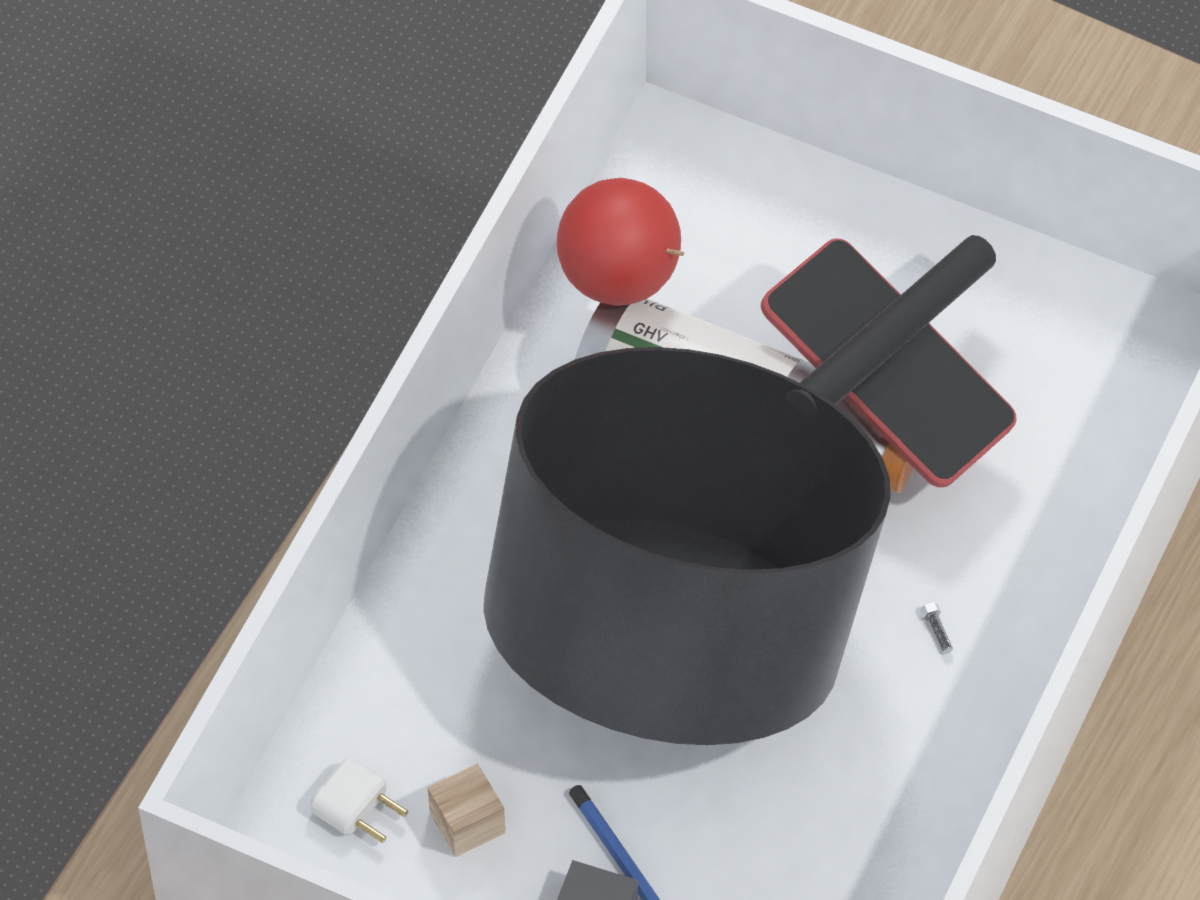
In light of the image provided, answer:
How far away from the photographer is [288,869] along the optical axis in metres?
2.529

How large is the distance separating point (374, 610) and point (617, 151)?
1.084 ft

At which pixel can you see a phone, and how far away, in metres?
(910, 384), 2.741 metres

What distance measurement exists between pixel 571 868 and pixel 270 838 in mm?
164

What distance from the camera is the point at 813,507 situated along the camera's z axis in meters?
2.709

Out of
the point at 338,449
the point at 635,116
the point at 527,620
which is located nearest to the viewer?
the point at 527,620

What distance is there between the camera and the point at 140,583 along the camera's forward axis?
3796 millimetres

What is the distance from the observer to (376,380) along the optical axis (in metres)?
3.887

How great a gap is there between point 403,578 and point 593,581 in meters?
0.216

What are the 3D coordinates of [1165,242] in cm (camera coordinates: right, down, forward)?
(31.8, -11.7, 281.4)

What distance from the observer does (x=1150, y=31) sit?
4.052 m

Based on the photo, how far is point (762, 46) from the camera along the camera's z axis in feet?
9.301

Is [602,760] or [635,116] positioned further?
[635,116]

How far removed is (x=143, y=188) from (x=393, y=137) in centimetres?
20.3

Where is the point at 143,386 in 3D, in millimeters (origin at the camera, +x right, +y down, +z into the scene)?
(-354, -49, 3885)

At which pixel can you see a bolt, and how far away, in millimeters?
(938, 628), 2723 millimeters

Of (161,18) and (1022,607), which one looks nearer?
(1022,607)

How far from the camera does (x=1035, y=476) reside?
2780 mm

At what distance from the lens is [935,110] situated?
9.218 ft
